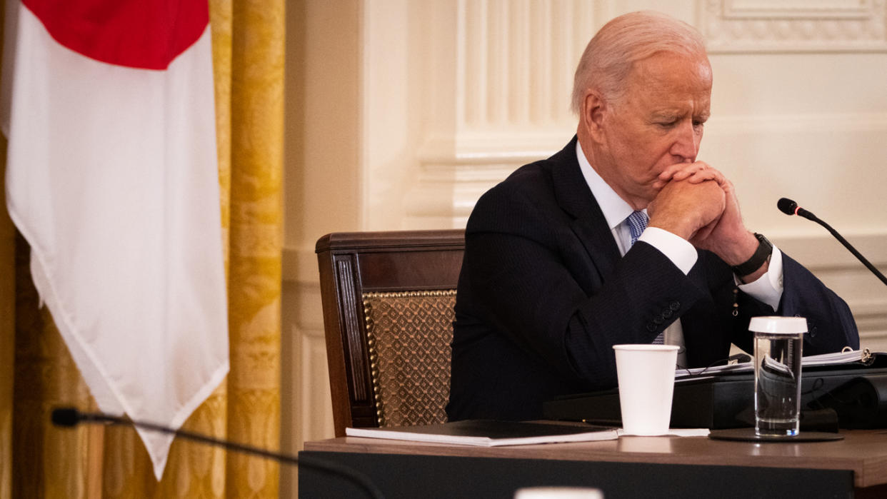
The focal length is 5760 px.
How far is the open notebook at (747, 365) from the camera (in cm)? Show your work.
Endpoints: (676, 371), (886, 353)
True size ≈ 24.4 cm
Apparent size = √((886 - 676)² + (371 - 353)²) = 211 px
Distance = focal length · true size / apparent size = 5760 · 24.4 / 211 = 666.1 cm
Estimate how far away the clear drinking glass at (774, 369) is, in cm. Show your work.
Endpoints: (777, 316), (782, 436)
True size ≈ 13.5 cm
Apparent size = √((782 - 777)² + (436 - 316)²) = 120 px
Distance = focal length · true size / apparent size = 5760 · 13.5 / 120 = 648.0 cm
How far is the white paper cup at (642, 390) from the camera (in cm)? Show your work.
Endpoints: (646, 344), (646, 436)
True size ≈ 10.3 cm
Apparent size = 436 - 344 = 92 px
Distance = focal length · true size / apparent size = 5760 · 10.3 / 92 = 644.9 cm
